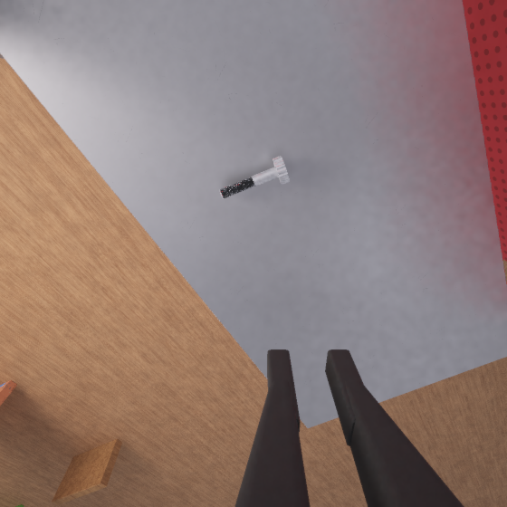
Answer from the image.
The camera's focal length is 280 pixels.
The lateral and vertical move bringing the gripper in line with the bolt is 1.6 cm to the left and 3.2 cm up.
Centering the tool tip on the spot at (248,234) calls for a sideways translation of 3.3 cm to the left.
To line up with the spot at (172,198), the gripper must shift left.
